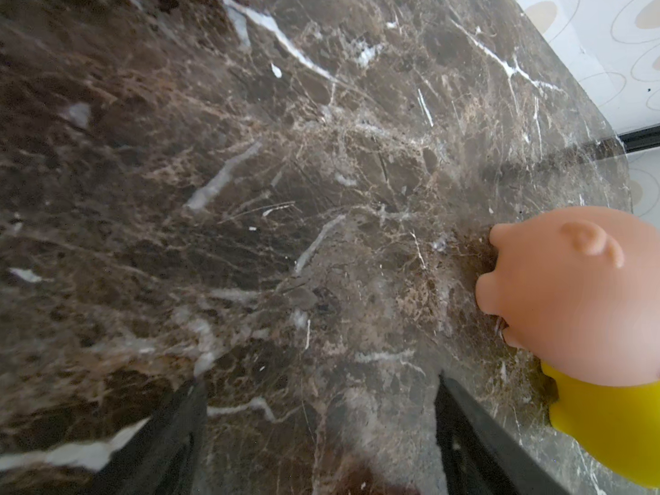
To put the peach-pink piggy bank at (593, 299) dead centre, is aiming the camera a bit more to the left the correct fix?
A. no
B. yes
A. no
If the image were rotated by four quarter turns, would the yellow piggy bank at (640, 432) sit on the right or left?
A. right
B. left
A. right
